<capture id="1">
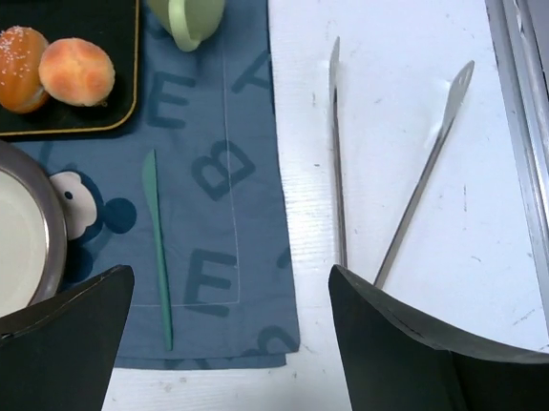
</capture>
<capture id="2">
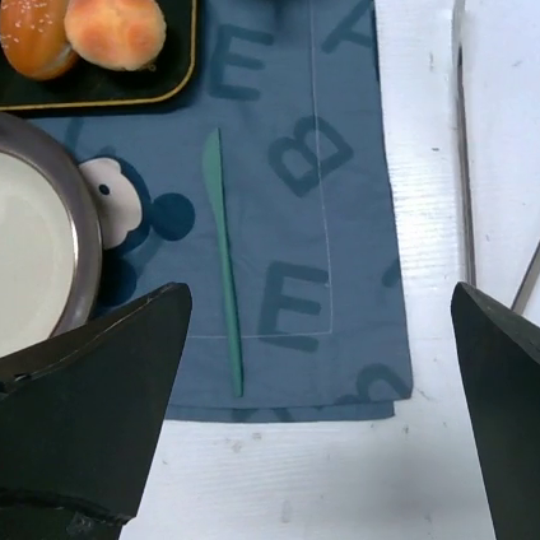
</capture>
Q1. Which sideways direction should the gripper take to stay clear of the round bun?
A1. right

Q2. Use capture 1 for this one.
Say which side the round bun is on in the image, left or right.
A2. left

